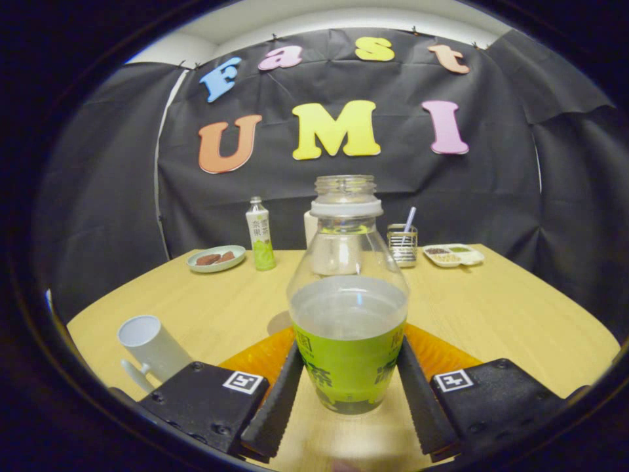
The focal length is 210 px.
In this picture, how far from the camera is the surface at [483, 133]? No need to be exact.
52 centimetres
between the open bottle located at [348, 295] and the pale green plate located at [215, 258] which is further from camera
The pale green plate
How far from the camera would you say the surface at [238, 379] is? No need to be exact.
7 centimetres
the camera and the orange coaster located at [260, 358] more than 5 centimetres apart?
Yes
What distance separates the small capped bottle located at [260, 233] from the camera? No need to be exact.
54 centimetres
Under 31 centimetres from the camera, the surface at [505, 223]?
No
